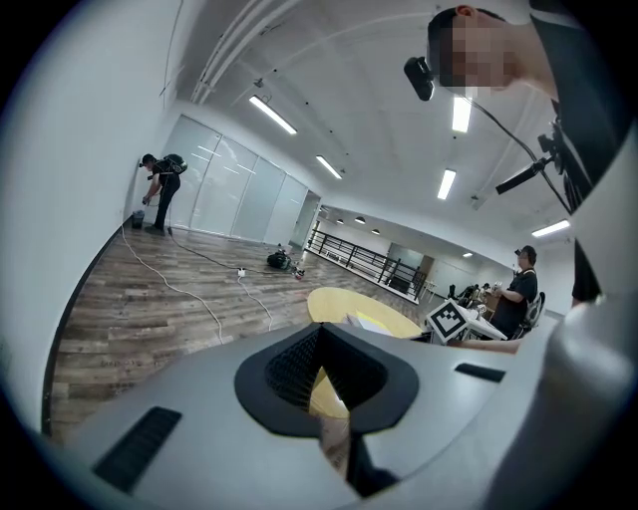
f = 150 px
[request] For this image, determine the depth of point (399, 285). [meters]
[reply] 5.15 m.
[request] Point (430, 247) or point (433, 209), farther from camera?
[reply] Point (430, 247).
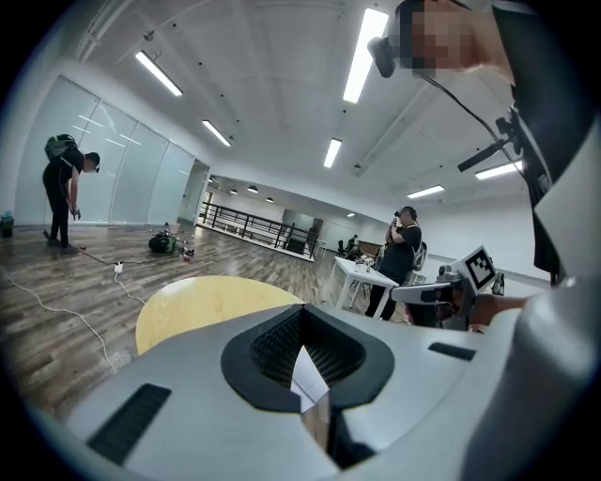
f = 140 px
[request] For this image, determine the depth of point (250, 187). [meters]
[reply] 5.45 m.
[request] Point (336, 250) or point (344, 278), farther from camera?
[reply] Point (336, 250).
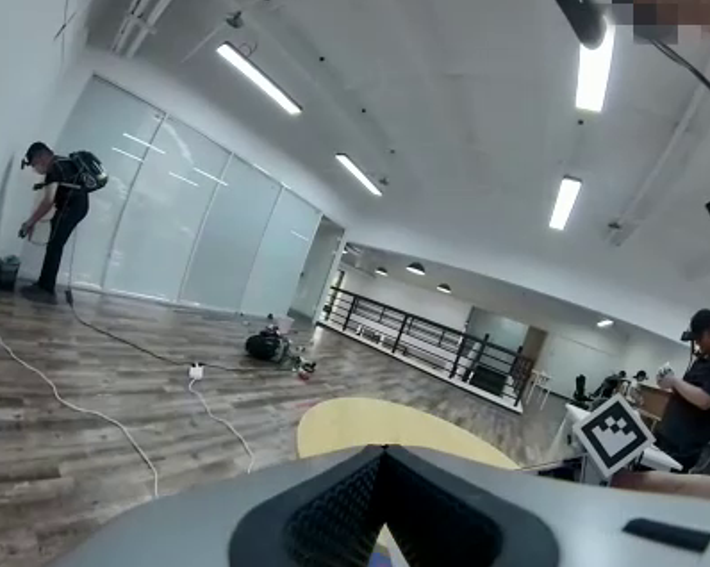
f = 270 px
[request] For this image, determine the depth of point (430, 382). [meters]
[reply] 4.24 m.
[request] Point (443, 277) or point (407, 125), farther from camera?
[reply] Point (443, 277).
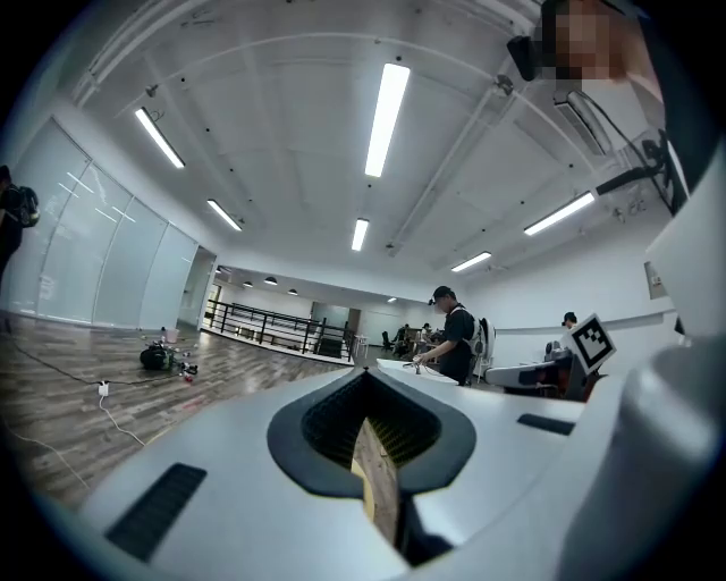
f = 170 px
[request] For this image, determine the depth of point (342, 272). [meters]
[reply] 5.11 m.
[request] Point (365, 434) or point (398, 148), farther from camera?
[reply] Point (398, 148).
